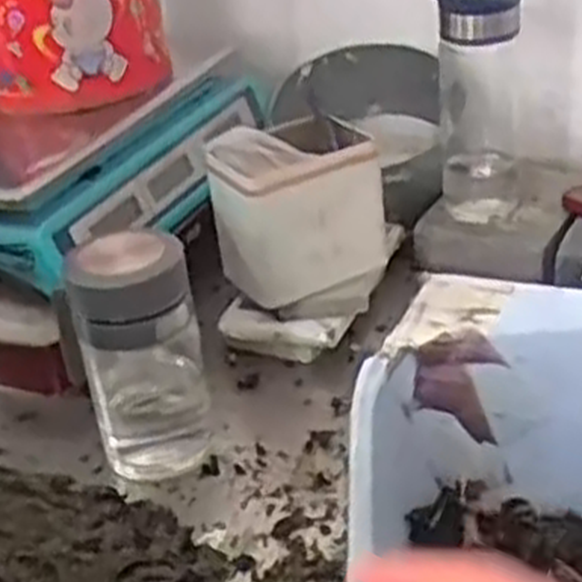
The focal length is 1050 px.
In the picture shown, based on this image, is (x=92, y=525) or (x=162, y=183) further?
(x=162, y=183)

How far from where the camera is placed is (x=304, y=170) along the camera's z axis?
0.791 metres

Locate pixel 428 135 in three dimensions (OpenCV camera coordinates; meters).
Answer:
(0.150, -0.170, 1.138)

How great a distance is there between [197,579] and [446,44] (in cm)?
61.8

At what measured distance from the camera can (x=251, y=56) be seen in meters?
1.265

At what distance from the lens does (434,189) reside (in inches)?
38.14

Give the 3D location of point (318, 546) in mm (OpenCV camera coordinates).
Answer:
(17, 161, 659)

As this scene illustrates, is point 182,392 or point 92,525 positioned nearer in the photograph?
point 92,525

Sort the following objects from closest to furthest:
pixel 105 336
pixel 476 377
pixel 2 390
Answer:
pixel 476 377
pixel 105 336
pixel 2 390

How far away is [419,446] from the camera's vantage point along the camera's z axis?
0.620 meters

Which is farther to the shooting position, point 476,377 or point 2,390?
point 2,390

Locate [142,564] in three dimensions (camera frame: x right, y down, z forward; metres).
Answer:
(-0.056, 0.103, 0.397)

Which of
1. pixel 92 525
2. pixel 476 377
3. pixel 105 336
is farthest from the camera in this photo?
pixel 105 336

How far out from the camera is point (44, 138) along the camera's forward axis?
3.005 feet

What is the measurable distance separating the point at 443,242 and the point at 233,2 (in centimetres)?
44.4

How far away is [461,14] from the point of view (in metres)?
0.860

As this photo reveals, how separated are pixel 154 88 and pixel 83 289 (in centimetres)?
29.8

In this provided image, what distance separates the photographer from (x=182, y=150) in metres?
0.926

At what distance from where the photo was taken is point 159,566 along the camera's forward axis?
39.7 centimetres

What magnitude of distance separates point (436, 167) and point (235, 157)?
0.233 metres

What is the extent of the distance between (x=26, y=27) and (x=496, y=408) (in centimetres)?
49.5

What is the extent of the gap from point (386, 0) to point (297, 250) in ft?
1.469

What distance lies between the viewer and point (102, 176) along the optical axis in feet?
2.768
